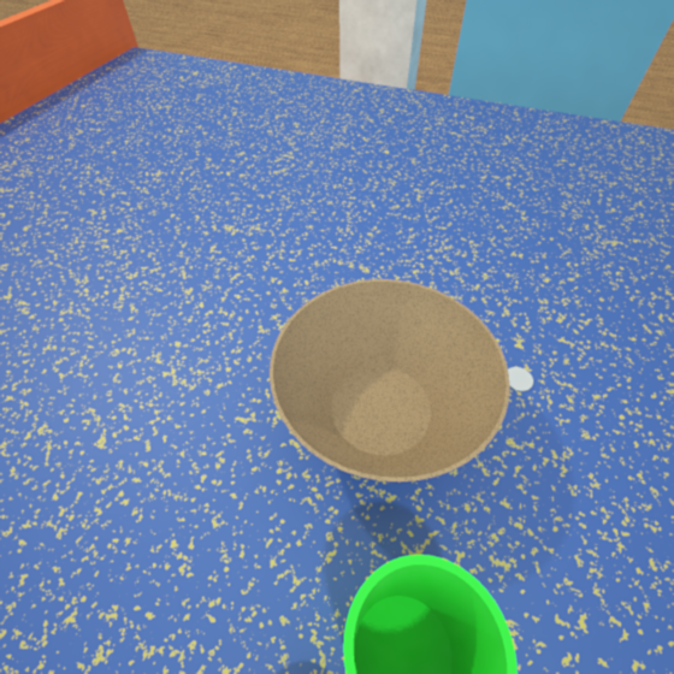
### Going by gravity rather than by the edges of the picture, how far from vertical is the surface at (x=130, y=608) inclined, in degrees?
around 90 degrees

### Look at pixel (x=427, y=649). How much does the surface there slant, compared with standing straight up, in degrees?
around 90 degrees

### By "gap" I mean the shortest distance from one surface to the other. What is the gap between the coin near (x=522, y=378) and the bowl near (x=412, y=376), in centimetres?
around 5.9 cm

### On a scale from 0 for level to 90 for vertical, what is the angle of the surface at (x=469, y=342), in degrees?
around 63 degrees

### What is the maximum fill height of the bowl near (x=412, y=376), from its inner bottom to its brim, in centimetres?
around 6.6 cm

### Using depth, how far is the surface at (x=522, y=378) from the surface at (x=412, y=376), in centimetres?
around 9.7 cm

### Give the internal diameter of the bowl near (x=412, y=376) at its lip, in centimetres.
around 16.2 cm

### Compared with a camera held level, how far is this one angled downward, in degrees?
around 53 degrees

